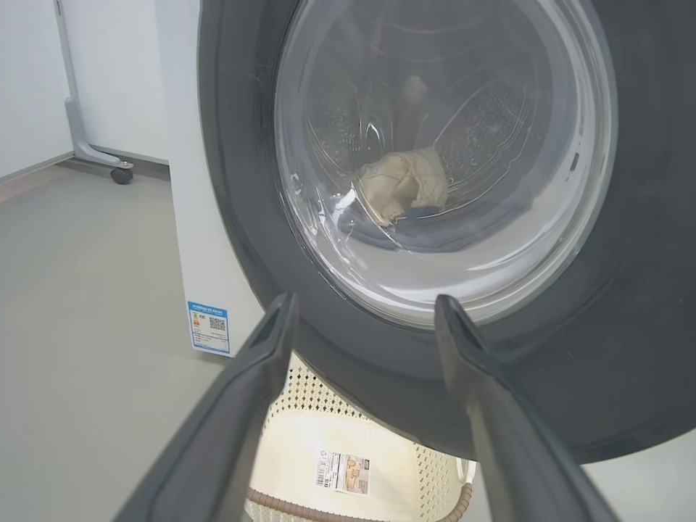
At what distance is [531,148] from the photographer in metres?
0.390

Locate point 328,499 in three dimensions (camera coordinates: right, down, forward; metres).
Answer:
(-0.027, 0.330, 0.496)

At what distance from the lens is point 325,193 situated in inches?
17.86

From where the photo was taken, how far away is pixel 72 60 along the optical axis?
1.052 m

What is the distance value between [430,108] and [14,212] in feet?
3.796

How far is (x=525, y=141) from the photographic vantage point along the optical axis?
0.391 metres

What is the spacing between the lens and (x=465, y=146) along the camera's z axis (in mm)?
433

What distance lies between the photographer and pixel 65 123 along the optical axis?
1.111m

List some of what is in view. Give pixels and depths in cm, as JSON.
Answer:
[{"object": "clothes", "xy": [404, 185], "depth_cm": 48.2}]

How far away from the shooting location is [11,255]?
0.828m

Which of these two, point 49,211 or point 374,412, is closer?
point 374,412

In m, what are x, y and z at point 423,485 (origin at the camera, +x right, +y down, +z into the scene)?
(0.109, 0.323, 0.508)

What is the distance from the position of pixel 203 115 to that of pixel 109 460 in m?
0.489

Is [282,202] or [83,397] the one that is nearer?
[282,202]

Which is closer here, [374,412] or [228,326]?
[374,412]

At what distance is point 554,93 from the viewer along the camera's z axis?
349mm

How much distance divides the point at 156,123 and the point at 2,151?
0.397m

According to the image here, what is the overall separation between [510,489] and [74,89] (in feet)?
4.854
